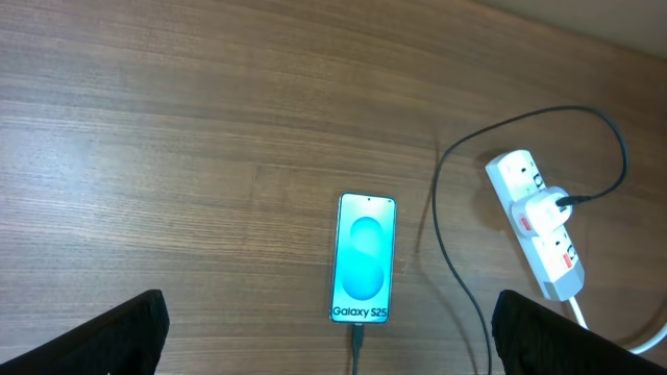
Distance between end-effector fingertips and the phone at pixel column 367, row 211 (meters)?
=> Distance is 0.31 m.
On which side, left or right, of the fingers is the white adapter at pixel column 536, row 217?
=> That's right.
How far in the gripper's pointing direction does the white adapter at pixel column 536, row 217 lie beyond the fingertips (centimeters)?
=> About 28 cm along the axis.
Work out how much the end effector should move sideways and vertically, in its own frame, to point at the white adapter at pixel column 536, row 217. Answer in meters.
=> You'd move 0.24 m right and 0.14 m down.
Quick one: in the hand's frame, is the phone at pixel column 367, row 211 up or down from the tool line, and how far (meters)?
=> You'd move 0.13 m down.
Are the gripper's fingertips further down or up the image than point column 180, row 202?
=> The gripper's fingertips are further down in the image.
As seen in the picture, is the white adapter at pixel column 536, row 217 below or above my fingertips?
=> In the picture, the white adapter at pixel column 536, row 217 is above the fingertips.
